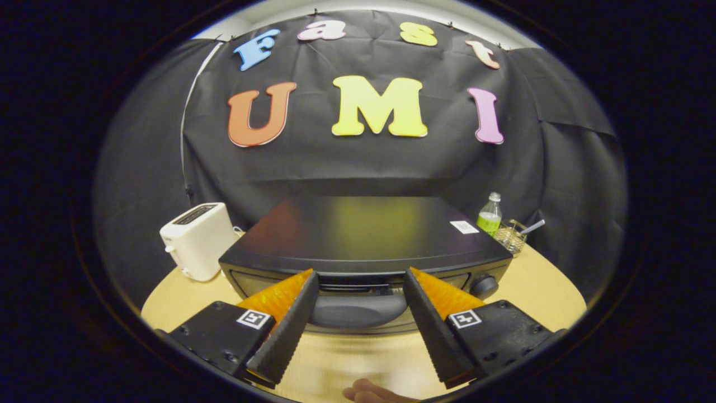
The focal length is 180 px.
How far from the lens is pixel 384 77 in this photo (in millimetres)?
523

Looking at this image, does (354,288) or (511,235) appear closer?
(354,288)

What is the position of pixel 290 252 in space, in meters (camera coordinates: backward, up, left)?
(-0.165, -0.055, 0.074)

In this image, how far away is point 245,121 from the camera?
519 millimetres

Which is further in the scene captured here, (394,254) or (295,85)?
(295,85)

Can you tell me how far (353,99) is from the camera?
1.787ft

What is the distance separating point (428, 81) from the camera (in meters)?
0.525

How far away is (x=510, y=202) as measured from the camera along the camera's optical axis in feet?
2.143

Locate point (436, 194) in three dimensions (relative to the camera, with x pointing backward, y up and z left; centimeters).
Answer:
(-64.5, 4.6, -27.7)

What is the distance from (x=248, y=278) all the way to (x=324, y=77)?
2.457 feet

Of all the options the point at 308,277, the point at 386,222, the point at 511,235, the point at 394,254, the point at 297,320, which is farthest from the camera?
the point at 511,235

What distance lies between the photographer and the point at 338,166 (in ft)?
1.985

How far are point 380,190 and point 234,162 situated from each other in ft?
1.935

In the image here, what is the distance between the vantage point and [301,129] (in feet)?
1.835

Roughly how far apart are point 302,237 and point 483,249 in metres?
0.209

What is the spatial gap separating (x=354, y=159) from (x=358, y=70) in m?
0.436

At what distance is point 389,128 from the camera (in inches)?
22.75

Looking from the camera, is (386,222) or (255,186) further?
(255,186)

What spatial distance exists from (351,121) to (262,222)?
1.665 ft

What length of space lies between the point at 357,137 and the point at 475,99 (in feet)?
1.836

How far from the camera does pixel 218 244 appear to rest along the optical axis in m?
0.339

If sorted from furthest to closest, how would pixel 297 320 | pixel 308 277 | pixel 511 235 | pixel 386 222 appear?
pixel 511 235 > pixel 386 222 > pixel 308 277 > pixel 297 320

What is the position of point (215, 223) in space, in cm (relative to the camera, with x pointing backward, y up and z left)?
(-33.2, -5.2, 37.0)
